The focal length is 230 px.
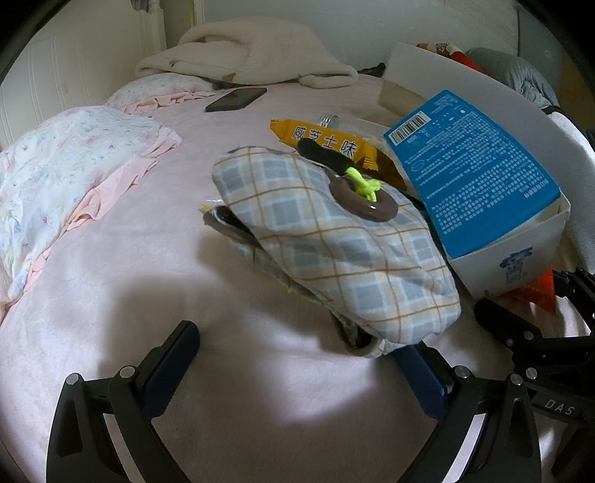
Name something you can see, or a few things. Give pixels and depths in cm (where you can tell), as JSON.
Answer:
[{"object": "brown ring", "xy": [362, 198]}, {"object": "orange snack packet", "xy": [327, 143]}, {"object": "pink bed", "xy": [156, 259], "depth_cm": 14.5}, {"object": "floral pillow", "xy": [55, 155]}, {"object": "plaid cloth pouch", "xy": [327, 245]}]

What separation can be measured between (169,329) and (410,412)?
0.138 m

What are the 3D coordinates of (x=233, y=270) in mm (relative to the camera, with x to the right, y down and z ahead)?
(-38, 9, 139)

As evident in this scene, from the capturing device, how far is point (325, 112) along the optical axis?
0.327 metres

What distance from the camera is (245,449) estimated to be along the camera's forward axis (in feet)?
0.251

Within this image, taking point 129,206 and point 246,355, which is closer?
point 246,355

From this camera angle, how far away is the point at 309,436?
0.266 feet

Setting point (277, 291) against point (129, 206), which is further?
point (129, 206)

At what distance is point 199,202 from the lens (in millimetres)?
182

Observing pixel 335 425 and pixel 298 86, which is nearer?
pixel 335 425

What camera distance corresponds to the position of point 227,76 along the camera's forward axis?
47.1cm

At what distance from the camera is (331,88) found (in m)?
0.471

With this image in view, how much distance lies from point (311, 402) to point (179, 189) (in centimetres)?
21.0

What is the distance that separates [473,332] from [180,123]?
500 mm

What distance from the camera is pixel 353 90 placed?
0.462 m

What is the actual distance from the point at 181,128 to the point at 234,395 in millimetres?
403

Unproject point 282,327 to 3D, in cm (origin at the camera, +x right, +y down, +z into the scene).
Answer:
(-0.7, 3.7, 11.6)

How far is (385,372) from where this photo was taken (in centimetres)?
9.9
